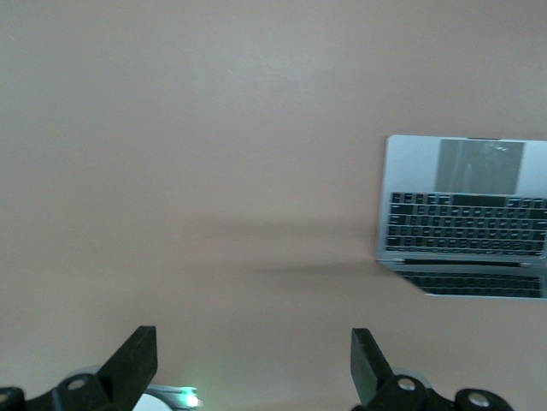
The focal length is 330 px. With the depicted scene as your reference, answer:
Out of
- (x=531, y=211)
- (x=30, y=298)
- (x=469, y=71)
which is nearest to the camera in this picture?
(x=469, y=71)

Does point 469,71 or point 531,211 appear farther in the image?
point 531,211

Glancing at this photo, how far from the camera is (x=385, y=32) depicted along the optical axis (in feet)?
1.609

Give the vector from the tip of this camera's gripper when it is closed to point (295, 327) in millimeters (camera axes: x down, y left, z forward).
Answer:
(151, -45, 432)

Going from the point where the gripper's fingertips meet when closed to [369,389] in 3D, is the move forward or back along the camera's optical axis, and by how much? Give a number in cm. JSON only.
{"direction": "back", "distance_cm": 4.2}

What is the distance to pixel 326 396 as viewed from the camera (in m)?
0.626

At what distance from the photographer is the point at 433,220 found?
0.547 metres

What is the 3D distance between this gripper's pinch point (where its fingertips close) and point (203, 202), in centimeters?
40.6

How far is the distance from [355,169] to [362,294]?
0.220 m

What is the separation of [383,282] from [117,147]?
0.498 m

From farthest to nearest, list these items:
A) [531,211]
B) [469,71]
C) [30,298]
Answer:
[30,298] > [531,211] > [469,71]

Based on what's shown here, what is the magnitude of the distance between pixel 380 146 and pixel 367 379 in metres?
0.456

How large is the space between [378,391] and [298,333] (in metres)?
0.514

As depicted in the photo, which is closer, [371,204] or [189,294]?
[371,204]

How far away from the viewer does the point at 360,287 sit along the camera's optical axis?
578mm

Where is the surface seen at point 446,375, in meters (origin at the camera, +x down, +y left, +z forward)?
(0.311, -0.319, 0.615)

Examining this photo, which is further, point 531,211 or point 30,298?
point 30,298

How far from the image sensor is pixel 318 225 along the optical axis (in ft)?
1.823

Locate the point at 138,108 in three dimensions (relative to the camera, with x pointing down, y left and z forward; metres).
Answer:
(-0.158, 0.215, 0.516)

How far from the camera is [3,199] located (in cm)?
54.8

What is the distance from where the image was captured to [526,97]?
50.9cm

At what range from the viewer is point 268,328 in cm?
59.6

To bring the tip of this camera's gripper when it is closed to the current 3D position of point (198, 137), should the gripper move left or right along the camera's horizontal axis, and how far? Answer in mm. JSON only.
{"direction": "left", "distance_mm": 113}

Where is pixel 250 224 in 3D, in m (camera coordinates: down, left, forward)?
(0.026, 0.042, 0.556)

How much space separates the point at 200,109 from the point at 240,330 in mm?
388

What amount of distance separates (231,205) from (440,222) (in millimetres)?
348

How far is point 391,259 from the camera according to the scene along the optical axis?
0.564m
